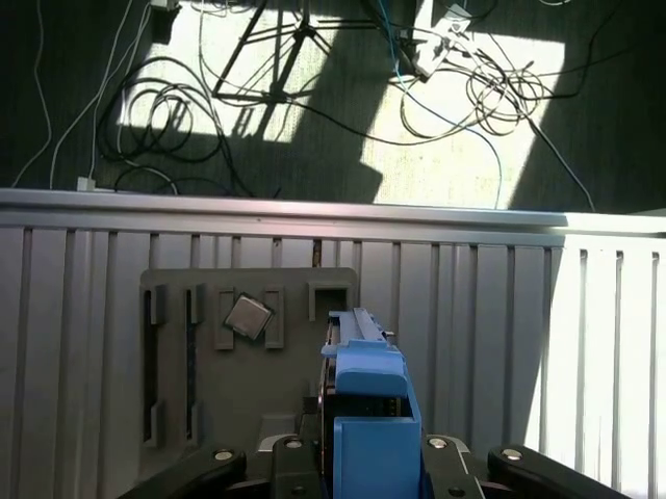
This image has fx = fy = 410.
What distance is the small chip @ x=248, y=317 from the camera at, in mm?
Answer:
386 mm
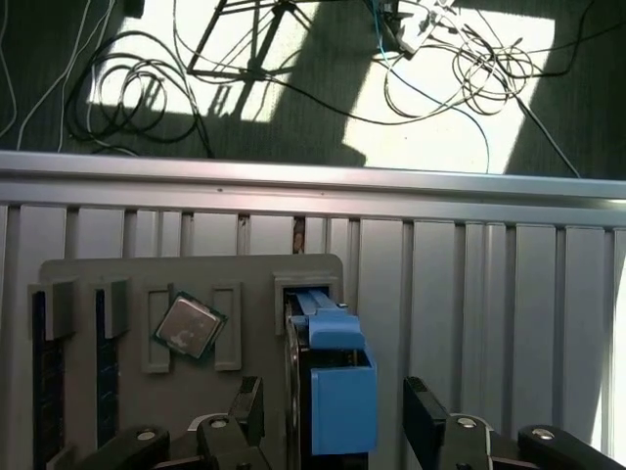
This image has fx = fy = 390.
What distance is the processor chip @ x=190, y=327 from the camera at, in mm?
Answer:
253 mm
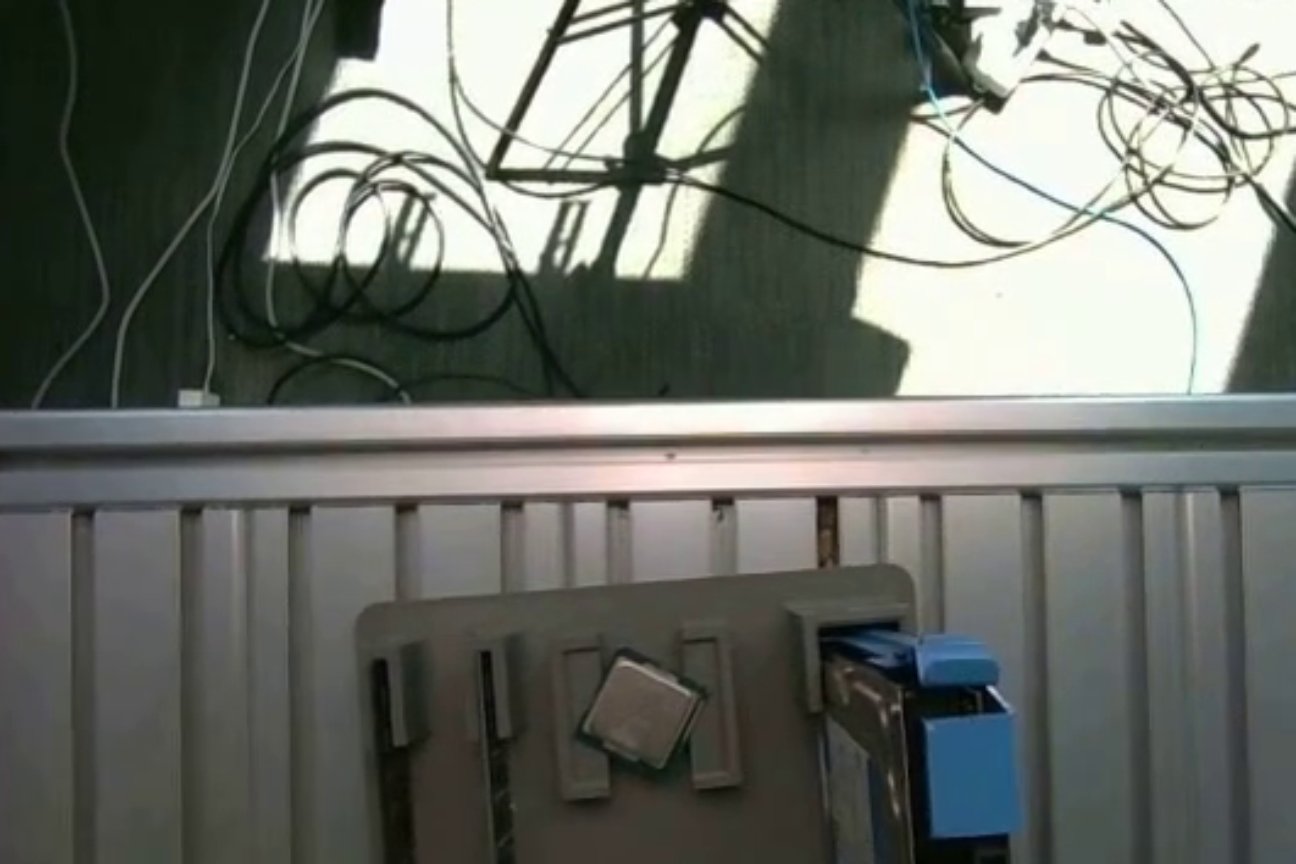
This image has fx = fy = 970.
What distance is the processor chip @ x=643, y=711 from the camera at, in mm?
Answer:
346 mm
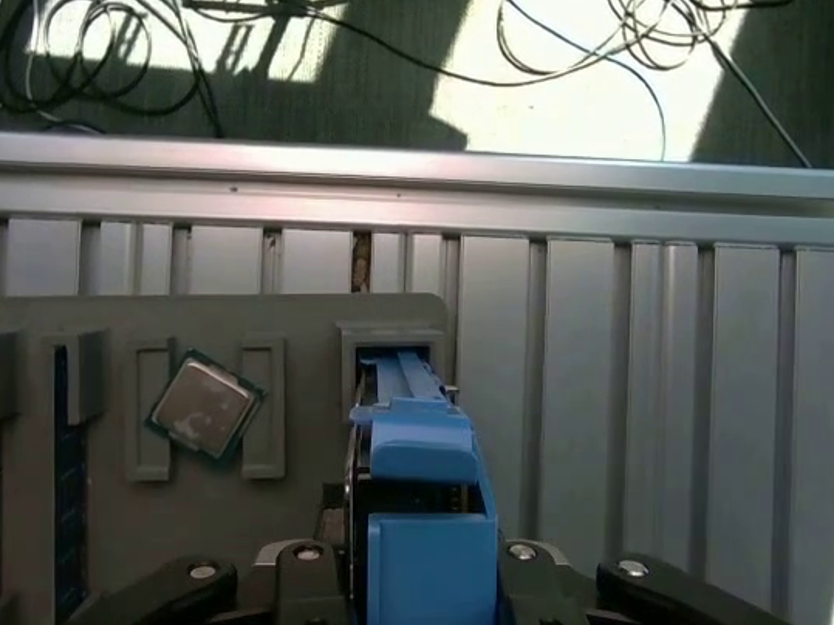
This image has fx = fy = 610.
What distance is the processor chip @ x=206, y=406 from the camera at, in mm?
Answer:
249 mm
